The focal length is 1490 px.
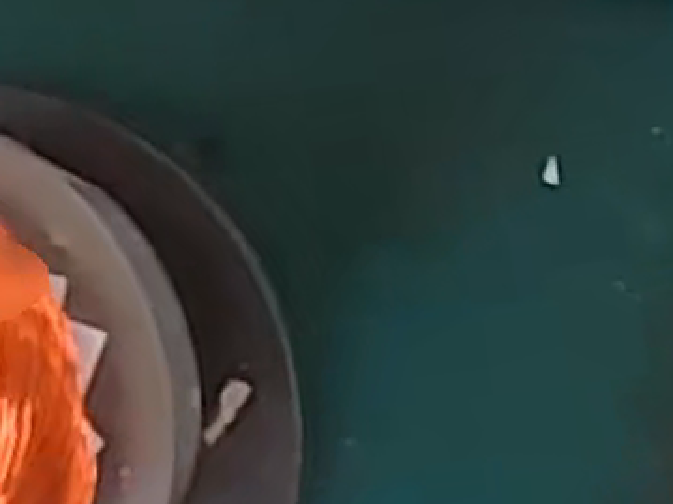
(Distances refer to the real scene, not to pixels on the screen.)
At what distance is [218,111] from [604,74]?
0.111m

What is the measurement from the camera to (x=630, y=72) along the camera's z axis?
0.423m

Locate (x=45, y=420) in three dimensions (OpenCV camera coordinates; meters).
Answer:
(-0.055, 0.032, 0.284)

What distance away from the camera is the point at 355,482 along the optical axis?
0.434 metres

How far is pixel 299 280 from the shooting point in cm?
43.0

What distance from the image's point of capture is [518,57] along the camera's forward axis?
0.422 meters

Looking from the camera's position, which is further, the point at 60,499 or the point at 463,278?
the point at 463,278

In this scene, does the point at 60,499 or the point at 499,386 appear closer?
the point at 60,499

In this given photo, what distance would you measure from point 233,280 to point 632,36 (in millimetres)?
133

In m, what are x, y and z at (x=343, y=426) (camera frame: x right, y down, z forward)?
(0.002, 0.050, 0.433)

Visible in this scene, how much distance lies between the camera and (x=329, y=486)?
43.3 centimetres

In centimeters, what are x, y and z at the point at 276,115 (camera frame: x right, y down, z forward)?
(-1.7, -3.9, 42.5)

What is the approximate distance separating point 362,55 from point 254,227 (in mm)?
59

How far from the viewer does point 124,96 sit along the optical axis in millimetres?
426

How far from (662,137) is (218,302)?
0.135m

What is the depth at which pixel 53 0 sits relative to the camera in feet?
1.397

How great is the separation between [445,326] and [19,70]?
0.474 feet

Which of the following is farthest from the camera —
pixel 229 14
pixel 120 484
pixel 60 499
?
pixel 229 14

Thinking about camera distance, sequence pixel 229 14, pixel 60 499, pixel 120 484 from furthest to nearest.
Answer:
1. pixel 229 14
2. pixel 120 484
3. pixel 60 499

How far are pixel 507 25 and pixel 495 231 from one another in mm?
59

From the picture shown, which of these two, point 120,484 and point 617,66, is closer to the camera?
point 120,484

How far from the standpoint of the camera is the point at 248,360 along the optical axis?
1.368 feet

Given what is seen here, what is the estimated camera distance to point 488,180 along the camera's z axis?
1.403 feet
